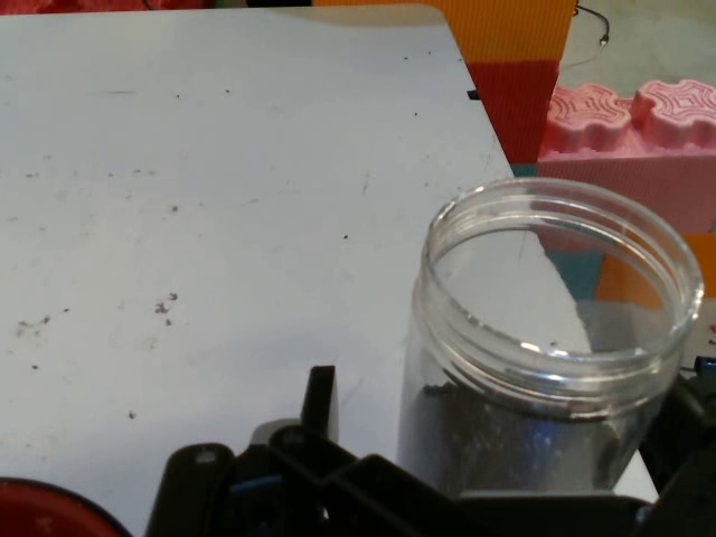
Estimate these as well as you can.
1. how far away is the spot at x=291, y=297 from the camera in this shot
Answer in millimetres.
About 399 millimetres.
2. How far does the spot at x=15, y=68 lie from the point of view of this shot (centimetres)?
About 60.0 centimetres.
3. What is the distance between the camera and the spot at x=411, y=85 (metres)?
About 0.586 metres.
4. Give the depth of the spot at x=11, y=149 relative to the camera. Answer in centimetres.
About 51.0 centimetres.
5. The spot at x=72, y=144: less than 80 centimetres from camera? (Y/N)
Y.
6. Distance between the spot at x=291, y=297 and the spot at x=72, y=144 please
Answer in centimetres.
About 23.8 centimetres.
